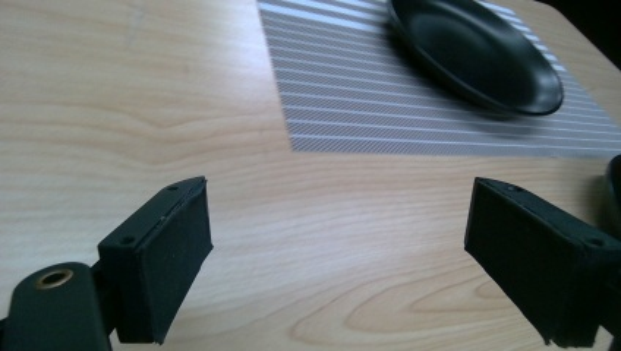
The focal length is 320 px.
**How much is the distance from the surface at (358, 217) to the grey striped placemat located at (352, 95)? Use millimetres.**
Just about 105 mm.

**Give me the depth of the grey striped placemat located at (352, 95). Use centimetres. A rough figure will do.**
25 cm, roughly.

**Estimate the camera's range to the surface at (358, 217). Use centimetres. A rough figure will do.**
I'd estimate 19 cm.

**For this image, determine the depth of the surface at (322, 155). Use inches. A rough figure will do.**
8 in, roughly.

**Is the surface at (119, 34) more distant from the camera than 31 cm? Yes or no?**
no

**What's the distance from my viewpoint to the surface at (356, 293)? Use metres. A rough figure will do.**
Roughly 0.16 m from the viewpoint.

